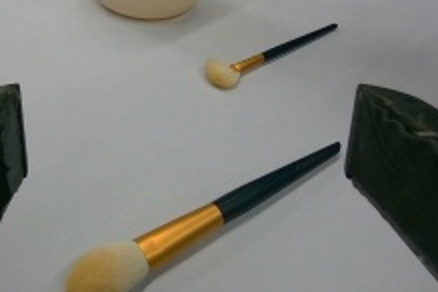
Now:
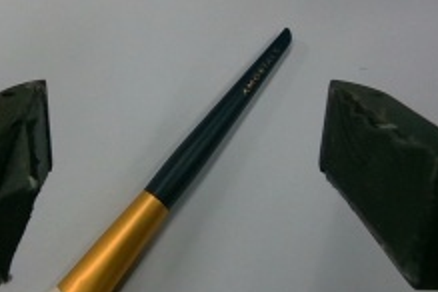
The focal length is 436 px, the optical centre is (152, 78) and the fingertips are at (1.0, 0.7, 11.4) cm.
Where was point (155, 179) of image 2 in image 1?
[219, 198]
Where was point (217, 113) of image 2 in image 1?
[273, 174]
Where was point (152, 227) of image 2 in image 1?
[210, 230]
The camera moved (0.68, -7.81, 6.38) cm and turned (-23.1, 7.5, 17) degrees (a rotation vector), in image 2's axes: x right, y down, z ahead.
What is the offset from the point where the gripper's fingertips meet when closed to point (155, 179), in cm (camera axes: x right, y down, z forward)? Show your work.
Same point in image 1: (219, 198)
Lens distortion: small
With the camera's turn undone = (219, 198) rotated by (23.1, -7.5, -17) degrees = (166, 5)
Shift in y = 5 - 179 = -174 px
Pixels from centre = 5 - 78 = -73 px
Depth = (focal length * move down - pixels from centre * move ahead) / shift = (436 * (-7.81) - (-73) * 6.38) / (-174) = (-3405.16 - (-465.74)) / (-174) = -2939.42 / (-174) = 16.9 cm
Right of the camera = (x - centre x) * depth / focal length = (155 - 152) * 16.9 / 436 = 0.1 cm
Down from the camera = (y - centre y) * depth / focal length = (179 - 78) * 16.9 / 436 = 3.9 cm
From the fingertips = (right, down, depth) - fingertips = (0.1, 3.9, 16.9) - (1.0, 0.7, 11.4) = (-0.9, 3.2, 5.5) cm
If I closed now, would that point be between the fingertips? no
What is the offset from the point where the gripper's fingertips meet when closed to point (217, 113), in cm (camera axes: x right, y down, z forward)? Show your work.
Same point in image 1: (273, 174)
Lens distortion: small
With the camera's turn undone = (273, 174) rotated by (23.1, -7.5, -17) degrees = (210, -33)
Shift in y = -33 - 113 = -146 px
Pixels from centre = -33 - 78 = -111 px
Depth = (focal length * move down - pixels from centre * move ahead) / shift = (436 * (-7.81) - (-111) * 6.38) / (-146) = (-3405.16 - (-708.18)) / (-146) = -2696.98 / (-146) = 18.5 cm
Right of the camera = (x - centre x) * depth / focal length = (217 - 152) * 18.5 / 436 = 2.8 cm
Down from the camera = (y - centre y) * depth / focal length = (113 - 78) * 18.5 / 436 = 1.5 cm
From the fingertips = (right, down, depth) - fingertips = (2.8, 1.5, 18.5) - (1.0, 0.7, 11.4) = (1.8, 0.8, 7.1) cm
If I closed now, would that point be between the fingertips? no
